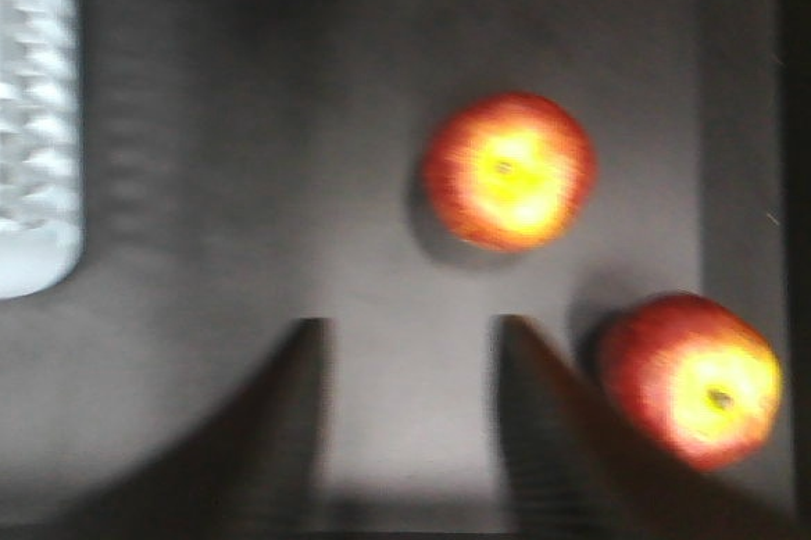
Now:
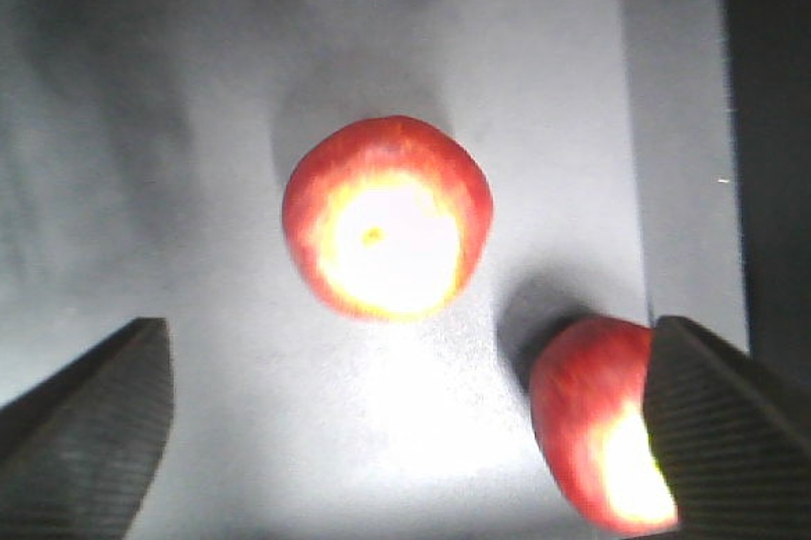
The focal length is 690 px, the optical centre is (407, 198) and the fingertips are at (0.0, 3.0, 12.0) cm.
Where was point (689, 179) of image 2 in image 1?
[744, 211]
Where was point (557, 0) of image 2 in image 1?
[650, 59]
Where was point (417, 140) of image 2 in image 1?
[549, 108]
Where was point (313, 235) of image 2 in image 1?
[461, 155]
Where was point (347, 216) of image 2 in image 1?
[490, 147]
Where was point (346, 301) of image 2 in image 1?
[472, 213]
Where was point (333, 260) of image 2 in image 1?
[473, 176]
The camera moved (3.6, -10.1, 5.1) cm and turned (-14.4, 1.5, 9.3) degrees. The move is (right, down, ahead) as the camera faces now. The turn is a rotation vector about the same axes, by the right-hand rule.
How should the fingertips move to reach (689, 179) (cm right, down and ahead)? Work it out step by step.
Same point in image 1: (744, 211)
Lens distortion: small
Corrected for the turn = (744, 211) rotated by (14.4, -1.5, -9.3) degrees = (717, -19)
Parallax in y = -19 - 179 = -198 px
Pixels from centre = -19 - 198 = -217 px
Depth = (focal length · move down - pixels from centre · move ahead) / parallax = (690 · (-10.1) - (-217) · 5.1) / (-198) = (-6969 - (-1106.7)) / (-198) = -5862.3 / (-198) = 29.6 cm
Right of the camera = (x - centre x) · depth / focal length = (689 - 407) · 29.6 / 690 = 12.1 cm
Down from the camera = (y - centre y) · depth / focal length = (179 - 198) · 29.6 / 690 = -0.8 cm
From the fingertips = (right, down, depth) - fingertips = (12.1, -0.8, 29.6) - (0.0, 3.0, 12.0) = (12.1, -3.8, 17.6) cm
Would closing now pinch that exact spot? no
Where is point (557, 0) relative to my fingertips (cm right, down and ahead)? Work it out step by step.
Same point in image 1: (650, 59)
Lens distortion: small
Corrected for the turn = (650, 59) rotated by (14.4, -1.5, -9.3) degrees = (609, -174)
Parallax in y = -174 - 0 = -174 px
Pixels from centre = -174 - 198 = -372 px
Depth = (focal length · move down - pixels from centre · move ahead) / parallax = (690 · (-10.1) - (-372) · 5.1) / (-174) = (-6969 - (-1897.2)) / (-174) = -5071.8 / (-174) = 29.1 cm
Right of the camera = (x - centre x) · depth / focal length = (557 - 407) · 29.1 / 690 = 6.3 cm
Down from the camera = (y - centre y) · depth / focal length = (0 - 198) · 29.1 / 690 = -8.4 cm
From the fingertips = (right, down, depth) - fingertips = (6.3, -8.4, 29.1) - (0.0, 3.0, 12.0) = (6.3, -11.4, 17.1) cm
Would closing now pinch that exact spot? no
